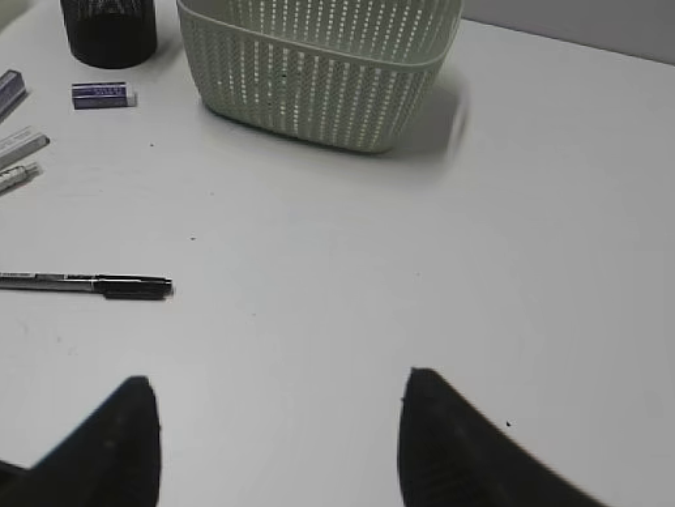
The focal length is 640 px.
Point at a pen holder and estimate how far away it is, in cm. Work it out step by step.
Pixel: (107, 26)
Opposite edges: (67, 34), (156, 34)
Span in pixels = 156 - 67 = 89 px
Real span ≈ 7.3 cm
Distance = focal length × real span / span in pixels = 640 × 7.3 / 89 = 52.5 cm
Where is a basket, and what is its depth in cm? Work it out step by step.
Pixel: (313, 67)
Opposite edges: (192, 77), (438, 77)
Span in pixels = 438 - 192 = 246 px
Real span ≈ 18.7 cm
Distance = focal length × real span / span in pixels = 640 × 18.7 / 246 = 48.7 cm
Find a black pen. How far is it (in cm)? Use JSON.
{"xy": [60, 280], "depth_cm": 40.7}
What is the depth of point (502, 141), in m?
0.530
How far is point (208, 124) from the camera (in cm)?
51.9
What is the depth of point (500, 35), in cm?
63.1
